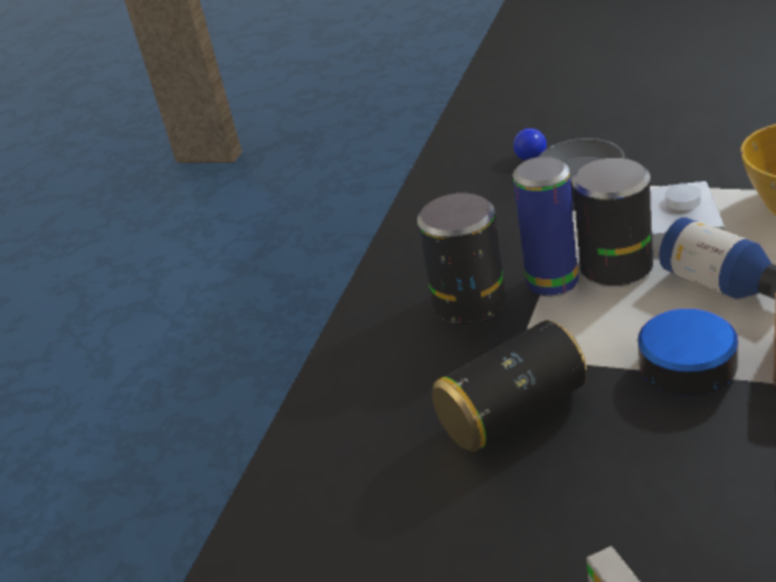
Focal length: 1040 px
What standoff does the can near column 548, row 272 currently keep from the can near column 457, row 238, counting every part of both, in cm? 2.3
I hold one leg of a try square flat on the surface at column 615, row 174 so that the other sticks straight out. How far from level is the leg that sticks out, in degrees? 90
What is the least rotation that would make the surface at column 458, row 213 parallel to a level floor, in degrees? 0
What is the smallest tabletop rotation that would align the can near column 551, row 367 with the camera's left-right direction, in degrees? 32
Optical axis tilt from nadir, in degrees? 55
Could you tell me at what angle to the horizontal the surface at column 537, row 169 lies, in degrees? 0
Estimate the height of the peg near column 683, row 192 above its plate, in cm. 1.1
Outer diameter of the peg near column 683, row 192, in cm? 3.7
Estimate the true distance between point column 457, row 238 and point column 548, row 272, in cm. 11.1
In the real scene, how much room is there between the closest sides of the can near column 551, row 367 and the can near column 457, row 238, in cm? 8.7
